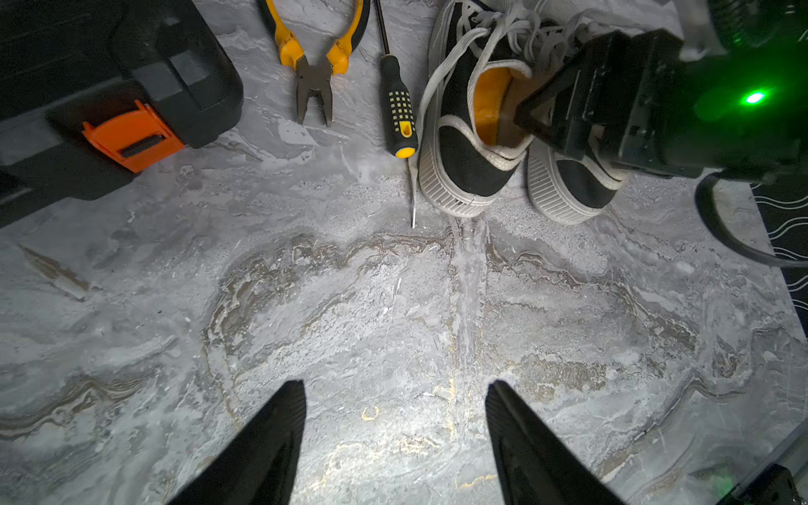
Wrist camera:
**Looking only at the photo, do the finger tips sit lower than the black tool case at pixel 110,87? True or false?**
true

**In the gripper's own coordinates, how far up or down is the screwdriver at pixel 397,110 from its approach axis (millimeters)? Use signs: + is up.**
70

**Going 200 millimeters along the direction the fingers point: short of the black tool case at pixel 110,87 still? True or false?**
false

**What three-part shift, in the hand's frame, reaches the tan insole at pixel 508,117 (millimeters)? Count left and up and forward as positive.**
[-107, 63, 229]

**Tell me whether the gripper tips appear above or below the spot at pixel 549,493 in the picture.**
above

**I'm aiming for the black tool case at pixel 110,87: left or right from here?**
left

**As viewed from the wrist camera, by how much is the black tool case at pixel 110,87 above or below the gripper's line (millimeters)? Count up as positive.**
87

